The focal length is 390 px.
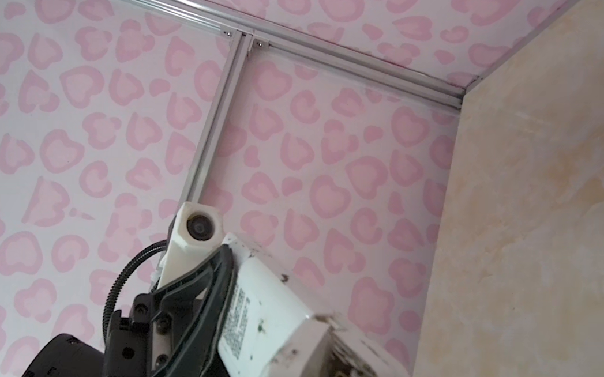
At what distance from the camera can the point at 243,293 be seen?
0.547 ft

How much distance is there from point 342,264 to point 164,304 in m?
0.476

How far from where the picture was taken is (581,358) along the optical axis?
31.9 centimetres

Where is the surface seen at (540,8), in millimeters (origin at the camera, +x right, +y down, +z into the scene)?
(303, -215, 526)

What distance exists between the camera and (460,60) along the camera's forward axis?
65.6 centimetres

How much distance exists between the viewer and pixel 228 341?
0.564 ft

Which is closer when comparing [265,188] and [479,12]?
[479,12]

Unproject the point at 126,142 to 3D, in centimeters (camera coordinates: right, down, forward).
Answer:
(-30.6, -7.3, 64.7)

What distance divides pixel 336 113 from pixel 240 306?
22.87 inches

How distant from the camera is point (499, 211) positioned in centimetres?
48.0

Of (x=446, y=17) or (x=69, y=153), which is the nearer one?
(x=446, y=17)

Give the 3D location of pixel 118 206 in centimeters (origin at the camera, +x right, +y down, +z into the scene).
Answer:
(-30.9, 2.9, 62.5)

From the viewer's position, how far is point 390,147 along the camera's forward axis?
2.350 ft

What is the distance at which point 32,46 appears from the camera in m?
0.653

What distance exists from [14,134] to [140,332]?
1.941 feet

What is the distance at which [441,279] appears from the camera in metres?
0.563

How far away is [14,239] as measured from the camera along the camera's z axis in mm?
591

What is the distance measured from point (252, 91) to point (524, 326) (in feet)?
1.708

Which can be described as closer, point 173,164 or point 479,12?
point 479,12

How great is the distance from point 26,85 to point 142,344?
0.632 m

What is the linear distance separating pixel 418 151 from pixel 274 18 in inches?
13.40
